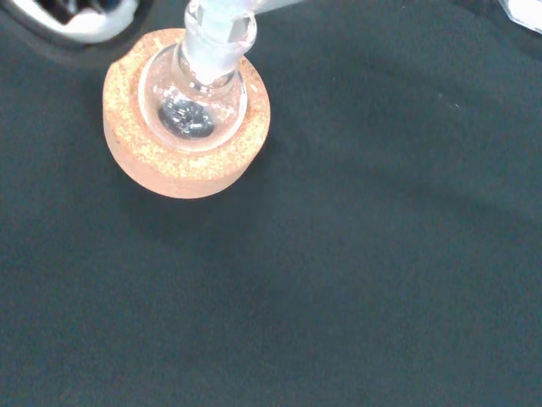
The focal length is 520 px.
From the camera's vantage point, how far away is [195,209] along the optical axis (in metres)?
0.262

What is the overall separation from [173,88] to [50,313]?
11.3 cm

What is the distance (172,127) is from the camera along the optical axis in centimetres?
23.8

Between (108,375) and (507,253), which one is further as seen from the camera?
(507,253)

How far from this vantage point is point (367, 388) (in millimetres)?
264

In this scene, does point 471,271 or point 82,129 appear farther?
point 471,271

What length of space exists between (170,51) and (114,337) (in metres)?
0.130

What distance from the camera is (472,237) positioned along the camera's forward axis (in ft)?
1.014

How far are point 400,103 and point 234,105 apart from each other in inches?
4.84

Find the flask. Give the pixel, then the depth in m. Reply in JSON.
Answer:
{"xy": [192, 97], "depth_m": 0.229}

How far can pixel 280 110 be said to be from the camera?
0.292 metres

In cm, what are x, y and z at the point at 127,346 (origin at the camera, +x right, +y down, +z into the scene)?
(-6.6, 6.4, 23.5)

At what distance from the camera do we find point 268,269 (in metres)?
0.265

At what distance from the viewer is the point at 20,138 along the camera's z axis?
245 millimetres

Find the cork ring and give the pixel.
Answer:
(174, 167)

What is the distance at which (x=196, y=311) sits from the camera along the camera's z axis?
248 mm

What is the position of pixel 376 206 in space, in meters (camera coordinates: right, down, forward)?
(0.059, 0.001, 0.294)

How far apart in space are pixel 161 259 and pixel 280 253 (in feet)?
0.200

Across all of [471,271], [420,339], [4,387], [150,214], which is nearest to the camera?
[4,387]
